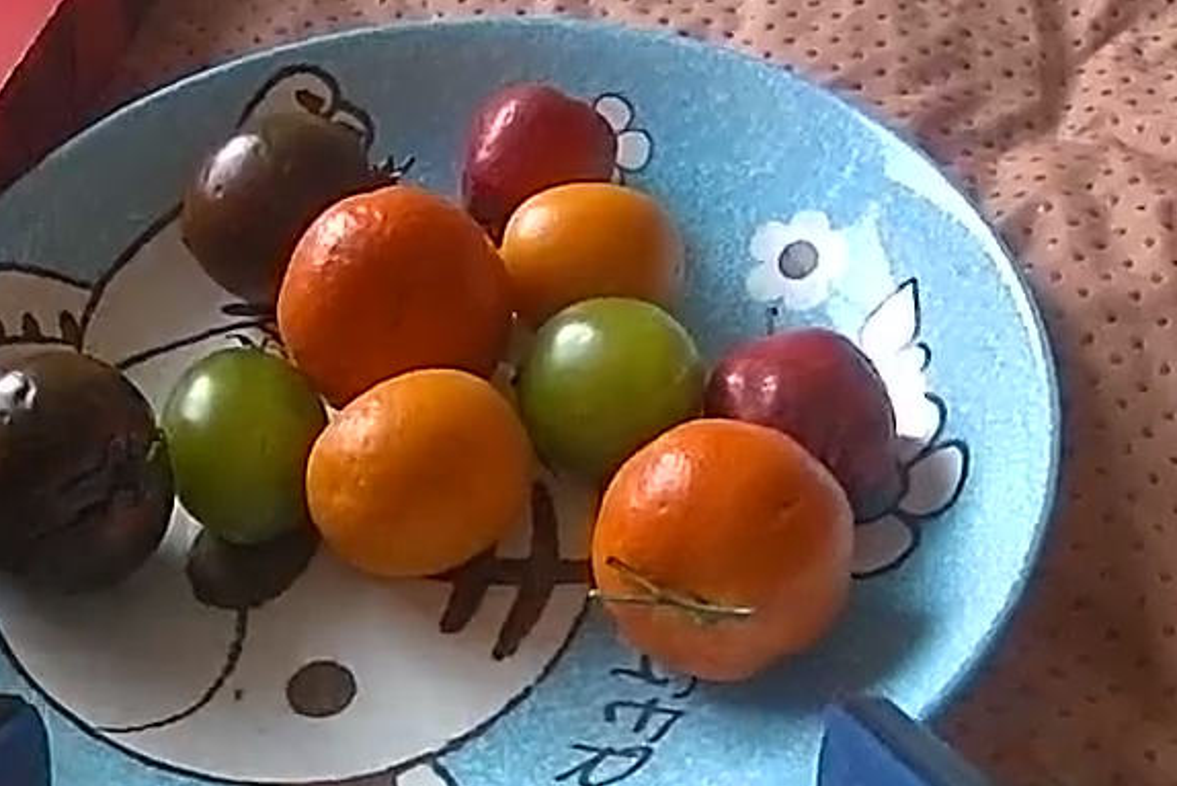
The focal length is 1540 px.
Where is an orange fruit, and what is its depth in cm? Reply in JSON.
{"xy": [718, 555], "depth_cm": 21.4}
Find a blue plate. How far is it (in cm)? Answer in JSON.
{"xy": [491, 760], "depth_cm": 22.8}
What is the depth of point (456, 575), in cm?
25.4
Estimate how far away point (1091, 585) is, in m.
0.230
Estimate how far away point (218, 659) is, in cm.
24.6
